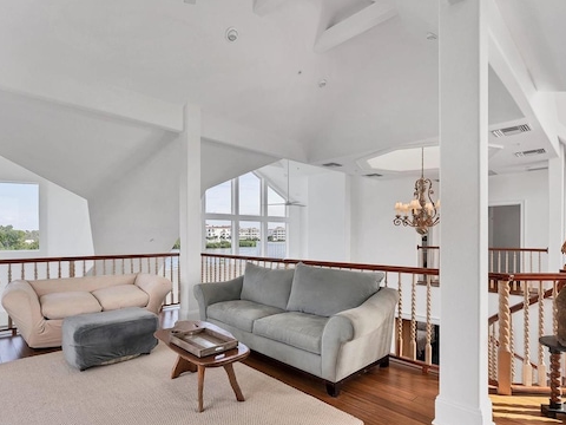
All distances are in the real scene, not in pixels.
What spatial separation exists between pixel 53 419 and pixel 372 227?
7576mm

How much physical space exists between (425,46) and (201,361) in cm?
448

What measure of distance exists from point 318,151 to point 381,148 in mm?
1316

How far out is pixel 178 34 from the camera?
13.1 ft

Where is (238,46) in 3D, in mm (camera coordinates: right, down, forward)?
(-559, -2073, 4389)

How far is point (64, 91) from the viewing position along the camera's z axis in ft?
12.6

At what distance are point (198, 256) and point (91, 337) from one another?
80.4 inches

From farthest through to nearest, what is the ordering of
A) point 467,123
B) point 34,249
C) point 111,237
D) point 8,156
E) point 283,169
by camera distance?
point 283,169 > point 34,249 > point 111,237 > point 8,156 > point 467,123

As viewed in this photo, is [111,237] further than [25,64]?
Yes

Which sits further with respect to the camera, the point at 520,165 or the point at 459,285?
the point at 520,165

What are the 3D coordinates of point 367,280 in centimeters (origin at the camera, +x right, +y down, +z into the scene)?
(77, 62, 316)

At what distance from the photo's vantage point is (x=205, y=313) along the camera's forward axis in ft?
12.6

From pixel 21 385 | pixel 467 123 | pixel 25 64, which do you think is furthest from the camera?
pixel 25 64

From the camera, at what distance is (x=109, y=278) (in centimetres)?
453

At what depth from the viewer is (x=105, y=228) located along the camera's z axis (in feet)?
20.3

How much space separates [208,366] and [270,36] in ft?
12.8

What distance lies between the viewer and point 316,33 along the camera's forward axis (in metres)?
4.66

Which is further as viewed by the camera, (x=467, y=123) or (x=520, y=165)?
(x=520, y=165)

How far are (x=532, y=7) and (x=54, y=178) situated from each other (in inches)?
236

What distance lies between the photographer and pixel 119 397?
2529 mm

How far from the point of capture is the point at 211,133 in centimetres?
517

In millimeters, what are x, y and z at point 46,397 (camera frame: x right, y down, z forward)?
(-1757, 1371, 2504)

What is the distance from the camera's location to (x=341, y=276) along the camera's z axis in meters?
3.26
